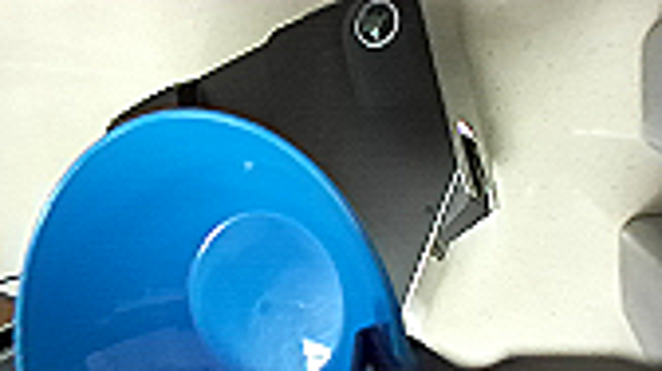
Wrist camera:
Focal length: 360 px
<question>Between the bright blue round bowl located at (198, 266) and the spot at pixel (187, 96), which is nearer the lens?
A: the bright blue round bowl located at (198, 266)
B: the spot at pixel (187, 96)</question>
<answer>A</answer>
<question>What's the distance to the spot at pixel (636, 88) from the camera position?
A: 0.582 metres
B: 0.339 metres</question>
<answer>A</answer>
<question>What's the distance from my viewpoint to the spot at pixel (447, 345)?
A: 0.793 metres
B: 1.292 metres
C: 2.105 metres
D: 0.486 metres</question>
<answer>A</answer>
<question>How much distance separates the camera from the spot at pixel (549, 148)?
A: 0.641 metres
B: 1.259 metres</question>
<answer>A</answer>
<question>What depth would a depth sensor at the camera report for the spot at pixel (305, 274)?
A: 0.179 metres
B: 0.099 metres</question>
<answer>A</answer>
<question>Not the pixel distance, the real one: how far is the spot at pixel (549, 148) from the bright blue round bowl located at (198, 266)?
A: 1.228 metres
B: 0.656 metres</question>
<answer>B</answer>
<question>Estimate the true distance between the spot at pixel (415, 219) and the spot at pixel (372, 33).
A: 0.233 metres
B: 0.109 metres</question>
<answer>A</answer>
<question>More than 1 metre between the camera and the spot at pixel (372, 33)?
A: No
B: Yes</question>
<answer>A</answer>
